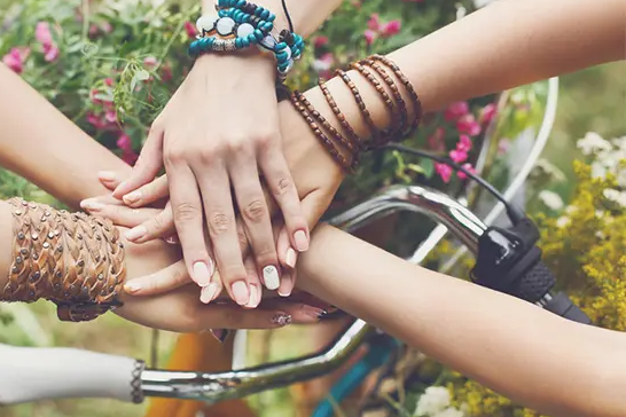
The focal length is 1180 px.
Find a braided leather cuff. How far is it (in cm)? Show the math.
Location: (64, 261)
Opposite edges: (7, 202), (120, 304)
Span in the image = sqrt((120 - 7)^2 + (304 - 202)^2) = 152 px
True span: about 10.0 cm
Depth = focal length * true span / span in the image = 1180 * 10.0 / 152 = 77.6 cm
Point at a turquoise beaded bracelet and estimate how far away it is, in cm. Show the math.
Location: (245, 32)
Opposite edges: (197, 20), (303, 47)
Span in the image = sqrt((303 - 197)^2 + (47 - 20)^2) = 109 px
True span: about 7.6 cm
Depth = focal length * true span / span in the image = 1180 * 7.6 / 109 = 82.3 cm
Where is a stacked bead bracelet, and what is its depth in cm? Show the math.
Location: (376, 134)
Opposite edges: (315, 134), (413, 87)
Span in the image = sqrt((413 - 315)^2 + (134 - 87)^2) = 109 px
True span: about 7.6 cm
Depth = focal length * true span / span in the image = 1180 * 7.6 / 109 = 82.3 cm
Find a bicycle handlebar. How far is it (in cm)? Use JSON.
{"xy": [134, 384], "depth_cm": 85.9}
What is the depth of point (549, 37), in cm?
79.5
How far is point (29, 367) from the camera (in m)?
0.872
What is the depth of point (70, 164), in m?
0.847
